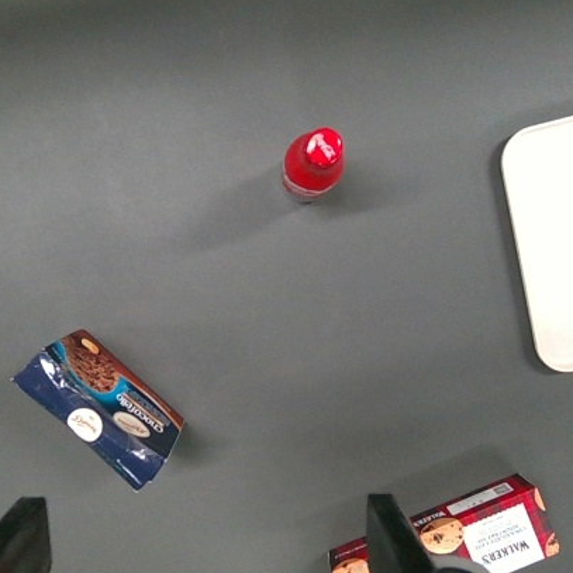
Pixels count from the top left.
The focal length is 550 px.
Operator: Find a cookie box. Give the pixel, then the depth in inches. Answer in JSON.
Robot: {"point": [99, 408], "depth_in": 18.9}
